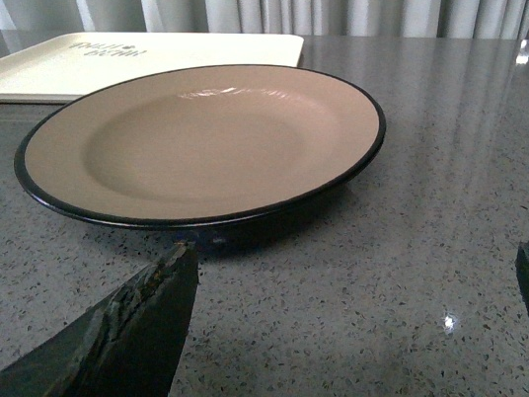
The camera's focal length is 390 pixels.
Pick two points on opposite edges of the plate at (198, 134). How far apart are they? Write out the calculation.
Real size ~ 19.7 cm
Opposite edges: (15, 166), (381, 145)
Size in the image = sqrt((381 - 15)**2 + (166 - 145)**2) = 367 px
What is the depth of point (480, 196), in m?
0.27
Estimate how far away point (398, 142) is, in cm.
33.8
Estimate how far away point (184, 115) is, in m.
0.32
